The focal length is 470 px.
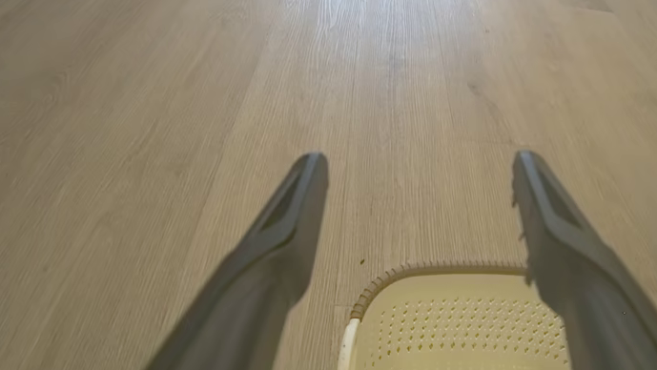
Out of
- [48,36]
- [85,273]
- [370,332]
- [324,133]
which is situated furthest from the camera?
[48,36]

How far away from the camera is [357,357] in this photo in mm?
440

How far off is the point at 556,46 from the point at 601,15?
10.87 inches

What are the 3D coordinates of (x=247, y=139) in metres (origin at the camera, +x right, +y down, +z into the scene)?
(-0.127, -0.075, 0.785)

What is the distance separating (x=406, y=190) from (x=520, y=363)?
293mm

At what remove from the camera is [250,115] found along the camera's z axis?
822 mm

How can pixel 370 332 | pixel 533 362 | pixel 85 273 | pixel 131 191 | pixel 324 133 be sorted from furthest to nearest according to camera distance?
pixel 324 133 > pixel 131 191 > pixel 85 273 > pixel 533 362 > pixel 370 332

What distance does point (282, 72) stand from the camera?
2.960 feet

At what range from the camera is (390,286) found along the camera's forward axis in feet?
1.505

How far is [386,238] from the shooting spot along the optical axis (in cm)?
66.4

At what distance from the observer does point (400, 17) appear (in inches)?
41.91

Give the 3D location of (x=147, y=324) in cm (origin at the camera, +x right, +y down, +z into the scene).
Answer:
(-19.6, 15.1, 59.7)

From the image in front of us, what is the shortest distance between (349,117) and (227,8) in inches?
17.27

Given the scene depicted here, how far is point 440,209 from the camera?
69.5 cm

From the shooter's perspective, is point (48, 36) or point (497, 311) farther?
point (48, 36)

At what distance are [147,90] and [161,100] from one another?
0.038 m

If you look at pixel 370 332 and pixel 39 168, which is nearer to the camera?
pixel 370 332

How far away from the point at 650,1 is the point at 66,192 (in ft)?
5.077

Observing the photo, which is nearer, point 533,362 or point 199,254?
point 533,362

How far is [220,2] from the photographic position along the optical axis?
1064 millimetres

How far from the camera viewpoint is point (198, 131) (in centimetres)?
79.4

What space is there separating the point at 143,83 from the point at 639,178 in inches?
34.86

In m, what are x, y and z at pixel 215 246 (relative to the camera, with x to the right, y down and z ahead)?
(-0.140, 0.075, 0.661)
